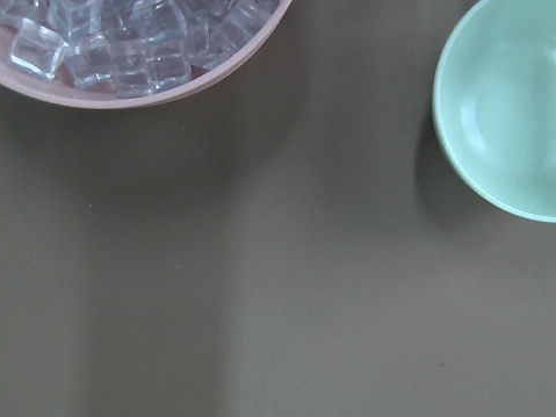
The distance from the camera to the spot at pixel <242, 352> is 34.0 centimeters.
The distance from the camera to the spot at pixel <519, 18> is 30.0 centimeters.
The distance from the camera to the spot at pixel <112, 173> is 34.3 centimeters.
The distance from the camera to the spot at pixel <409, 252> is 33.5 centimeters.
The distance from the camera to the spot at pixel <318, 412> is 33.8 centimeters.
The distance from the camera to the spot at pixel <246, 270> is 34.0 centimeters.
